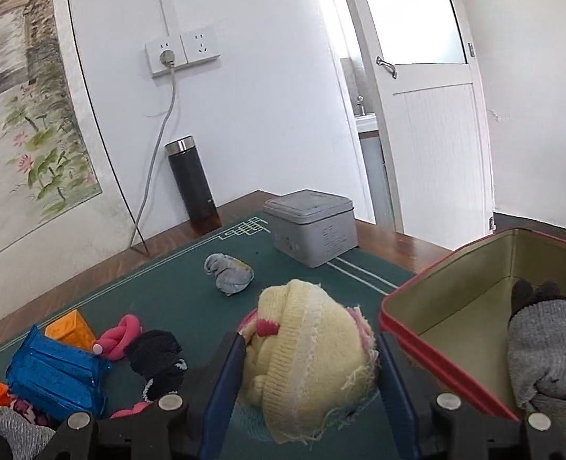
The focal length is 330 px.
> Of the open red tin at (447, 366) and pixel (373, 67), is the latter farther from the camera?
yes
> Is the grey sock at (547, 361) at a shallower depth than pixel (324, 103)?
yes
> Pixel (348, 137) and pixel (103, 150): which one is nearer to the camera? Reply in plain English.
Depth-wise, of pixel (348, 137) and pixel (103, 150), the nearer is pixel (103, 150).
